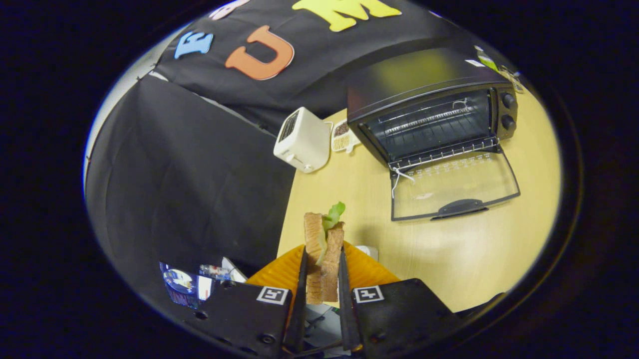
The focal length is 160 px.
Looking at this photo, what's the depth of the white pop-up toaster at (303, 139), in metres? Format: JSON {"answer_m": 0.458}
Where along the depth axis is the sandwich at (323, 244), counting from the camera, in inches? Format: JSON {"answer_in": 4.8}
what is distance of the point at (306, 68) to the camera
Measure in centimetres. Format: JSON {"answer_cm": 47.8}
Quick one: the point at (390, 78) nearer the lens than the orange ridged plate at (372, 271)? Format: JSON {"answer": false}
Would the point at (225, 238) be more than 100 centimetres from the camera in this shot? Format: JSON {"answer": false}
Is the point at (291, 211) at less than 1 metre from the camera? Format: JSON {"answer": true}
